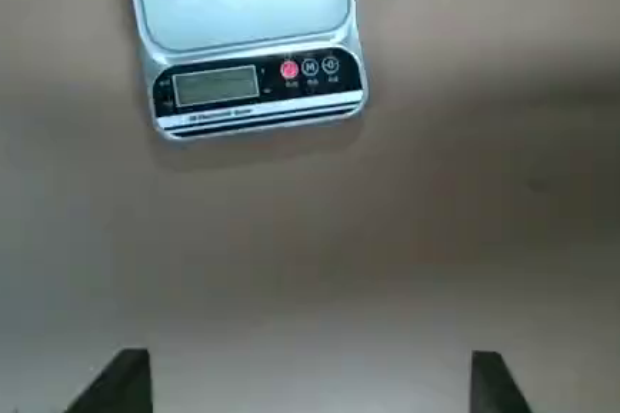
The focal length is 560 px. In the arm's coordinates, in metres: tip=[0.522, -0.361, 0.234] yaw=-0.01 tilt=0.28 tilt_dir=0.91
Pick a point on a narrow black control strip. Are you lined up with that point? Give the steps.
Narrow black control strip: at (259, 90)
Spot straight below the gripper: (279, 286)
Error right in the picture ≈ -0.015 m
Error up in the picture ≈ 0.133 m
Picture right, in the arm's axes = (cos(yaw), sin(yaw)) = (cos(-0.01), sin(-0.01)) = (1.000, -0.010)
Picture up, in the arm's axes = (-sin(yaw), cos(yaw)) = (0.010, 1.000)
Move = error right × picture right + error up × picture up = -0.015 × (1.000, -0.010) + 0.133 × (0.010, 1.000) = (-0.014, 0.133) m
New position = tip + move = (0.522, -0.361) + (-0.014, 0.133) = (0.508, -0.228) m
Distance to move = √((-0.014)² + 0.133²) = 0.134 m
Lined up (within 0.02 m)? 0.134 ≥ 0.02, so no
